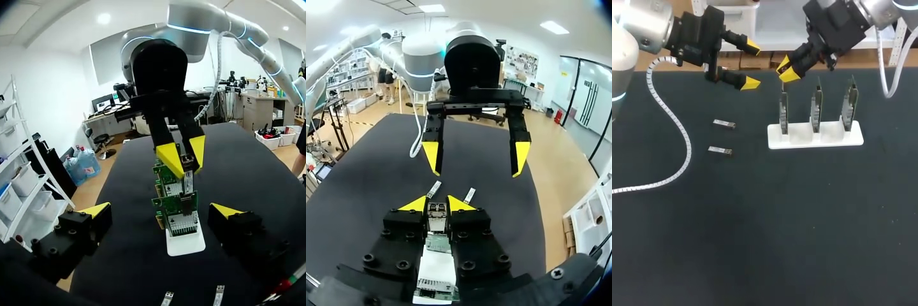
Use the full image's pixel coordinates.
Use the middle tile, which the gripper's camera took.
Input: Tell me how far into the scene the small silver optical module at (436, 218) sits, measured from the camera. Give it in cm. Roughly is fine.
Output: I'd estimate 10 centimetres.
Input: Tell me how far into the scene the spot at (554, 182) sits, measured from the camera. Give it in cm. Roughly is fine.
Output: I'd estimate 144 centimetres.
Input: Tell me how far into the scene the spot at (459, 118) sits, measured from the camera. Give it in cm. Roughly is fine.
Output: I'd estimate 238 centimetres.
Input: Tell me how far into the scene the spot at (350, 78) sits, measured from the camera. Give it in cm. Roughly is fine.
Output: I'd estimate 192 centimetres.
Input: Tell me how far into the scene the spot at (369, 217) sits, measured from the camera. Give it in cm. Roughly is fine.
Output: I'd estimate 24 centimetres.
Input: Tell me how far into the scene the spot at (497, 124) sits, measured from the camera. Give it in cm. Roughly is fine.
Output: I'd estimate 240 centimetres.
